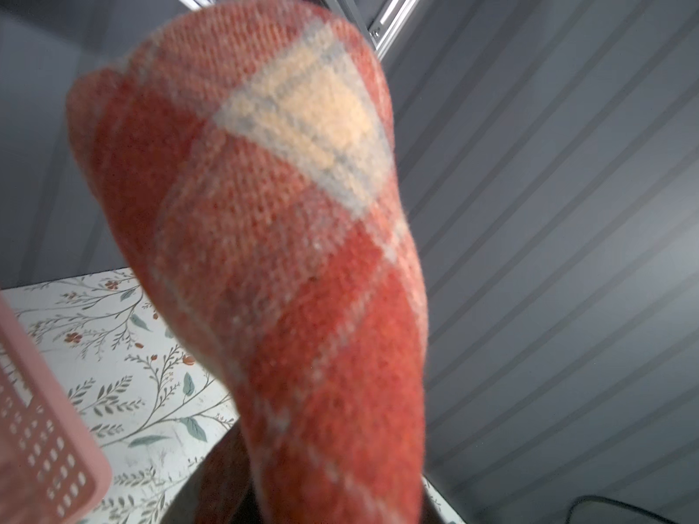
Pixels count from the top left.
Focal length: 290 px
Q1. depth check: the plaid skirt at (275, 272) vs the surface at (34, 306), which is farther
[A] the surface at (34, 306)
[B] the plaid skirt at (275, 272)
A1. A

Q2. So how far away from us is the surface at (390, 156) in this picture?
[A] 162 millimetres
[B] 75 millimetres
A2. B

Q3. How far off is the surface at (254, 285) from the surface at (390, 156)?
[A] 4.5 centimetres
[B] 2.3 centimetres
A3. A

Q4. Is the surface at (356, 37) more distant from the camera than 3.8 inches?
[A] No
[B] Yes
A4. A

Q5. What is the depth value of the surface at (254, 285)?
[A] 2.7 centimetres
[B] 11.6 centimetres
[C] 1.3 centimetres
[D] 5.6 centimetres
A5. D

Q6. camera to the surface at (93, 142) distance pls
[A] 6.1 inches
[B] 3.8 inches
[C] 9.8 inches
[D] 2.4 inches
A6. D

